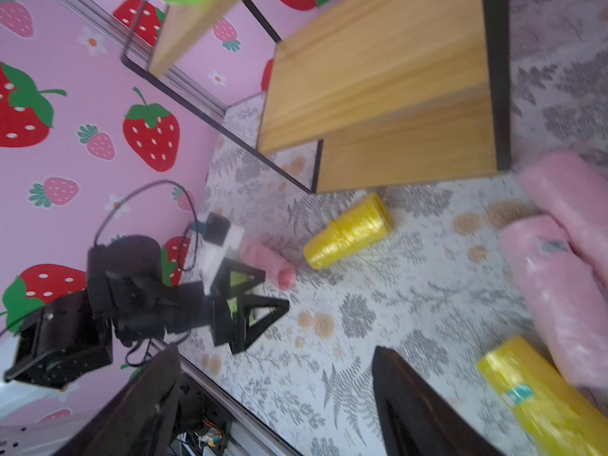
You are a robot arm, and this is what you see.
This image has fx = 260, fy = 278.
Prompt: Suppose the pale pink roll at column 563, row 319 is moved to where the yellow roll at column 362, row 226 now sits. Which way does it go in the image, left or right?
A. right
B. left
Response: B

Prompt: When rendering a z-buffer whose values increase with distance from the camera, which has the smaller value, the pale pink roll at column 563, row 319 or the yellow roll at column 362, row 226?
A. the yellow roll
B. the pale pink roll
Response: B

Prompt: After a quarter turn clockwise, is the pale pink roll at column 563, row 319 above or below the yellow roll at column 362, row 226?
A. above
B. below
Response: B

